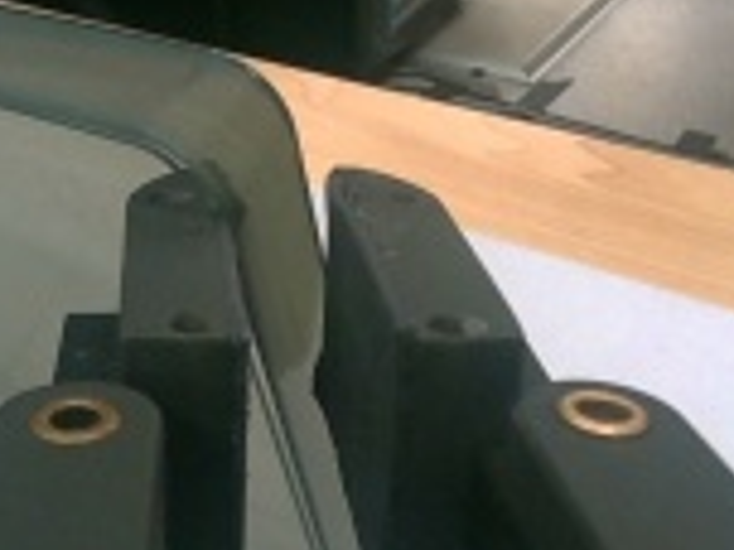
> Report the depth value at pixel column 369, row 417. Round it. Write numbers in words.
Nine centimetres
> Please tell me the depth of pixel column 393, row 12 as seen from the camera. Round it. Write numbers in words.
One hundred seventy-five centimetres
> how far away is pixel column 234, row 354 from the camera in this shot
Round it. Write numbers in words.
Eight centimetres
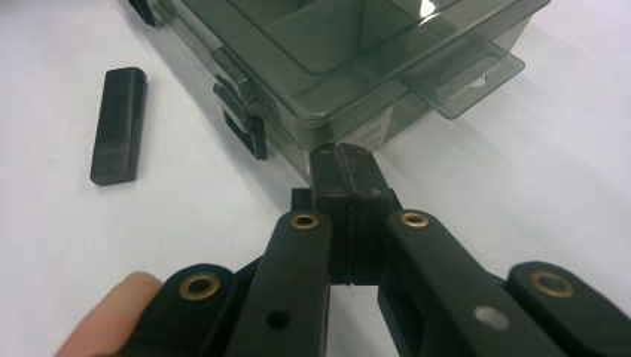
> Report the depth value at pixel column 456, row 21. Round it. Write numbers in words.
Twelve centimetres
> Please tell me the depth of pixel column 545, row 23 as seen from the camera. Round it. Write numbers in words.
Eighteen centimetres
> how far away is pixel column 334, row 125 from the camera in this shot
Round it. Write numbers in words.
Ten centimetres
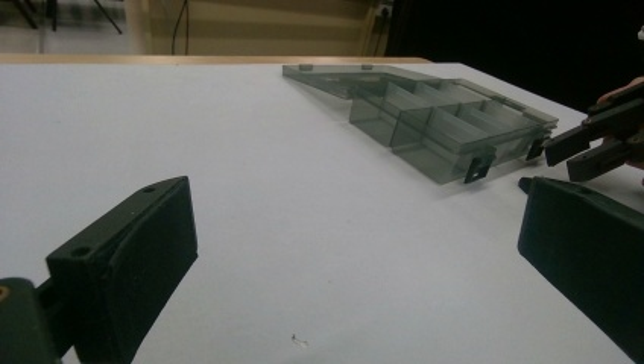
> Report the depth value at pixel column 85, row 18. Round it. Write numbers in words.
Two hundred eighty-five centimetres
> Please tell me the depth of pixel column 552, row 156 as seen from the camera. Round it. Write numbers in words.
Thirty centimetres
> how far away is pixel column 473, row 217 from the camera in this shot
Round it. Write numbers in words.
Twenty-five centimetres
